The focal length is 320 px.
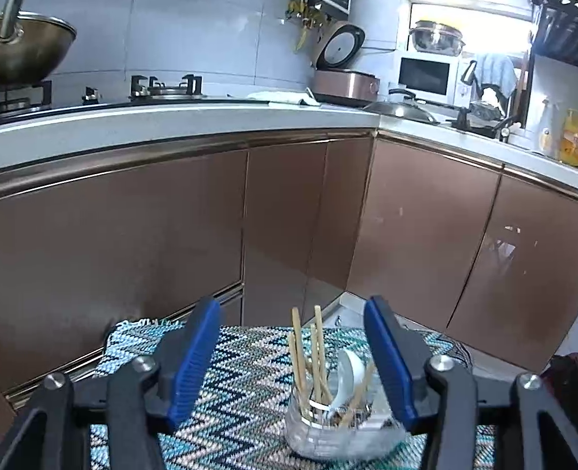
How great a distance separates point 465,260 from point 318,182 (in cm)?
56.6

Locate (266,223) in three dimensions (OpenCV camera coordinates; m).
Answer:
(-0.050, -0.027, 0.715)

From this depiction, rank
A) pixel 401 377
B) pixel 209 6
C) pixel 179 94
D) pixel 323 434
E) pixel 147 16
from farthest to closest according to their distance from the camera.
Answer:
pixel 209 6 > pixel 147 16 > pixel 179 94 > pixel 323 434 > pixel 401 377

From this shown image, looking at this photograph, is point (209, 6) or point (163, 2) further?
point (209, 6)

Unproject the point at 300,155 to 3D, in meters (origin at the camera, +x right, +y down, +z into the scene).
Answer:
(0.026, -0.185, 0.724)

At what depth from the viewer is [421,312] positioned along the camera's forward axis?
1.10m

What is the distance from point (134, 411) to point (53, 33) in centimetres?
59.6

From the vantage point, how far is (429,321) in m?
1.08

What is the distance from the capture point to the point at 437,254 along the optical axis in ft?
3.28

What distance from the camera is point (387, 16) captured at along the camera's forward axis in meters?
1.31

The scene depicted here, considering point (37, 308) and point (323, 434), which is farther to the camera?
point (37, 308)

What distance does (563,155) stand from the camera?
3.114 feet

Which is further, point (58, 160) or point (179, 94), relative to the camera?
point (179, 94)

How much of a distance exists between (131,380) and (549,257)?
109.5 centimetres

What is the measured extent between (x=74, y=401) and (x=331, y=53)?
1614mm

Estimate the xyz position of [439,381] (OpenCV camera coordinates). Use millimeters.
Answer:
(42, 42, 76)

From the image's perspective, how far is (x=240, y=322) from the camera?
769mm

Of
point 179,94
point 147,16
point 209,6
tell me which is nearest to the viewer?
point 179,94

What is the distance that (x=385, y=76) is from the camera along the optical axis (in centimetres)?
142.6

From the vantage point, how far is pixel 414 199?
1000 millimetres

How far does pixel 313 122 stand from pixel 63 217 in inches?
22.03

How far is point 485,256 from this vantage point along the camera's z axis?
0.89 meters

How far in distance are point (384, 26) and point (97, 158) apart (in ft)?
5.18
